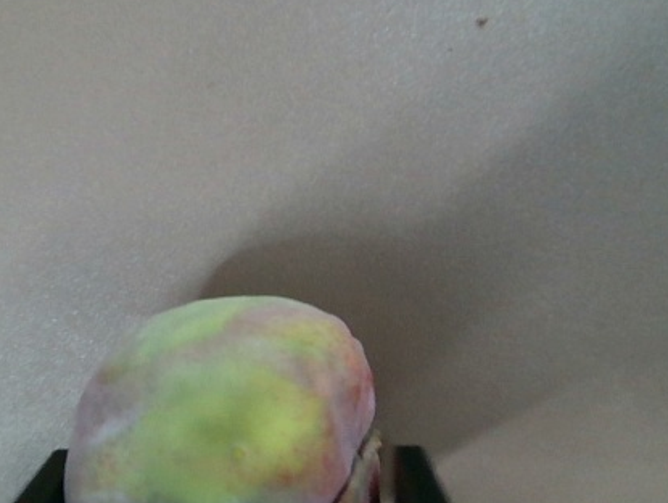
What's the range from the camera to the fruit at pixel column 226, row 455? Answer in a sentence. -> Seen from the camera, the fruit at pixel column 226, row 455 lies at a depth of 106 millimeters.
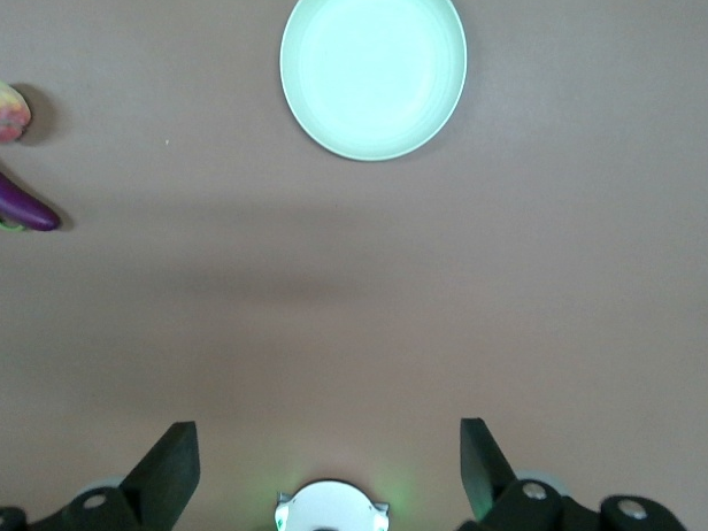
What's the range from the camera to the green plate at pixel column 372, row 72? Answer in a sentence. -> Seen from the camera, the green plate at pixel column 372, row 72 lies at a depth of 555 millimeters.
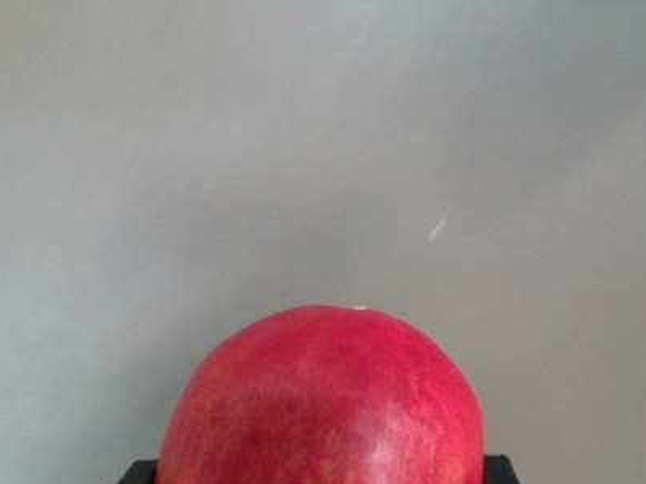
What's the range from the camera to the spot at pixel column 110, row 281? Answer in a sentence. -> Seen from the camera, the spot at pixel column 110, row 281 lies at a depth of 345 millimeters.
